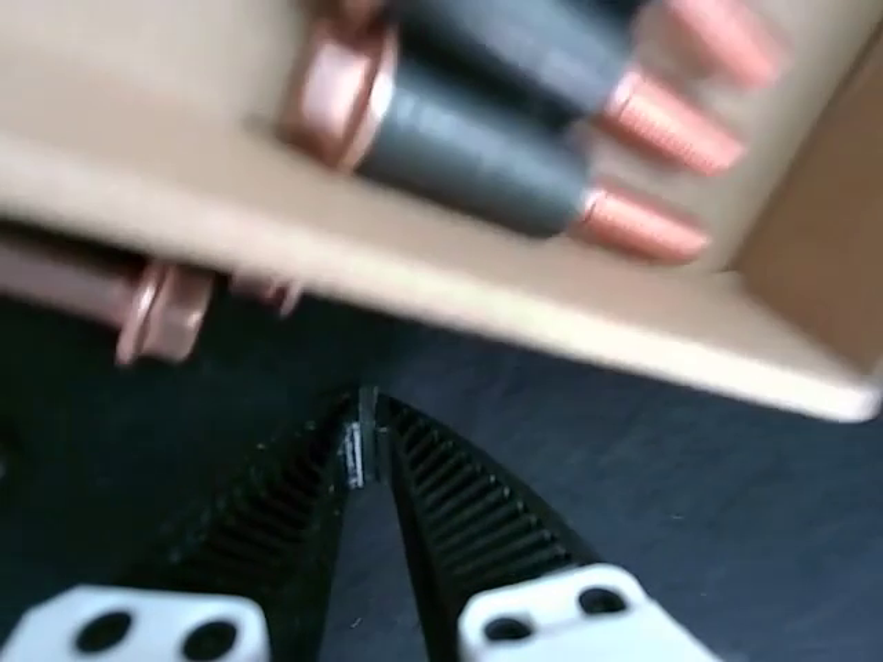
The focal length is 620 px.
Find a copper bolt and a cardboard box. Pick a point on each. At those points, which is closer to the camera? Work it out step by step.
Copper bolt: at (621, 219), depth ~ 12.9 cm
Cardboard box: at (140, 104), depth ~ 10.4 cm
Compare the depths: 10.4 < 12.9
Closer: cardboard box
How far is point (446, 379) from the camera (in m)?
0.138
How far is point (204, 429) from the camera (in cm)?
13.3
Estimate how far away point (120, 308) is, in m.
0.114
